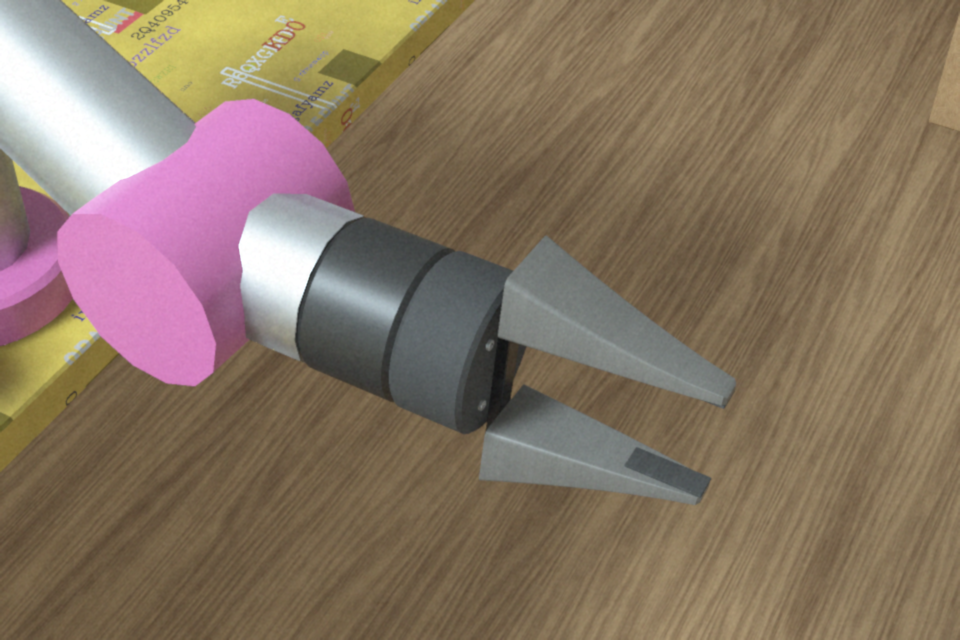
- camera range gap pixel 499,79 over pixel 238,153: 1.7 m
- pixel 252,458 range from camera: 1.8 m
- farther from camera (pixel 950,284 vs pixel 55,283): pixel 950,284
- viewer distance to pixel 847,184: 2.2 m
